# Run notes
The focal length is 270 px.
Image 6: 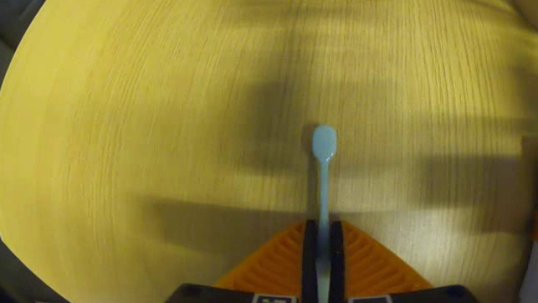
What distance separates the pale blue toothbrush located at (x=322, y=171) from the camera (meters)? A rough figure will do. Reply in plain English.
Depth: 0.15 m.

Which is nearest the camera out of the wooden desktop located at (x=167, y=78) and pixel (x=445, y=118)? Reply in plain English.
That's pixel (x=445, y=118).

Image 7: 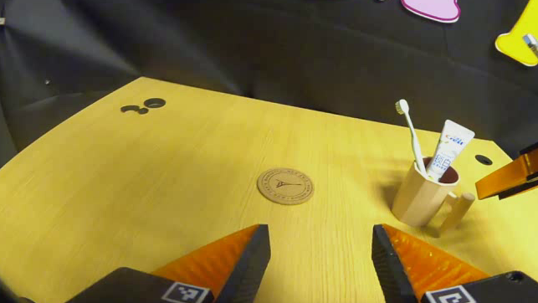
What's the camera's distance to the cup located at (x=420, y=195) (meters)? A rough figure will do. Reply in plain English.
Depth: 0.33 m.

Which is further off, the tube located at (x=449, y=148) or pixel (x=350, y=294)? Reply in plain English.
That's the tube located at (x=449, y=148).

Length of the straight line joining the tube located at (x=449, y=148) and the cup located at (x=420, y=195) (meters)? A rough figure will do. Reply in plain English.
Somewhere around 0.09 m.

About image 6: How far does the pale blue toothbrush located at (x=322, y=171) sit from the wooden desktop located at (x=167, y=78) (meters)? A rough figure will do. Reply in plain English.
They're about 0.13 m apart.

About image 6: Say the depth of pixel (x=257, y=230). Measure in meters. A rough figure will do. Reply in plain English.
0.15 m from the camera.

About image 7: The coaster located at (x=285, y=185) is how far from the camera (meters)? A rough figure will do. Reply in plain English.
Depth: 0.42 m.

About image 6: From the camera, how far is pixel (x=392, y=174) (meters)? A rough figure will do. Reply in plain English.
0.14 m from the camera.

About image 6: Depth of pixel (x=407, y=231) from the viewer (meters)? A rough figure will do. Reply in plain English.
Depth: 0.14 m.

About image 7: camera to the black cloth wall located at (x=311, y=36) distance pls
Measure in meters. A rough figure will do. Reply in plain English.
Looks like 0.52 m.

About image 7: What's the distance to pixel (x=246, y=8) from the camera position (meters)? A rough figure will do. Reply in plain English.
Close to 0.49 m.

